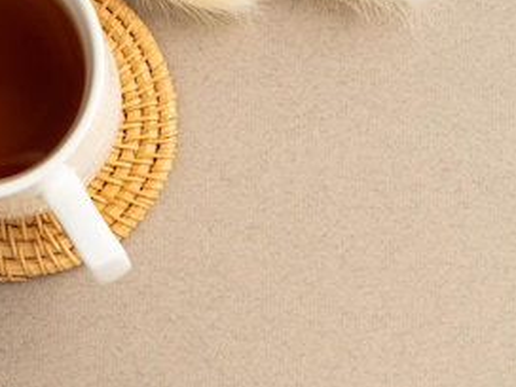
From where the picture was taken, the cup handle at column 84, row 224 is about 655 millimeters away.
